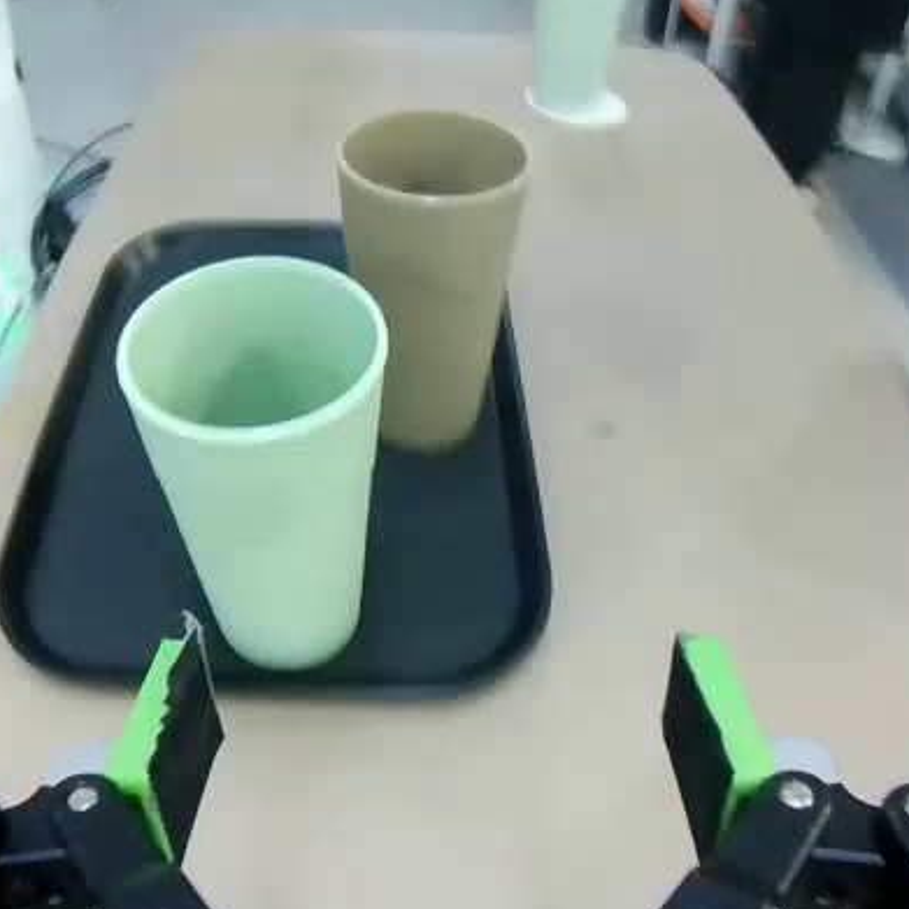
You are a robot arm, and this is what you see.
Side to side, the width of the mint cup is about 8 cm.
For the mint cup versus the tray, closer to the camera is the mint cup.
The straight-line distance between the mint cup at (256, 454) and the tray at (75, 542) is 20 cm.
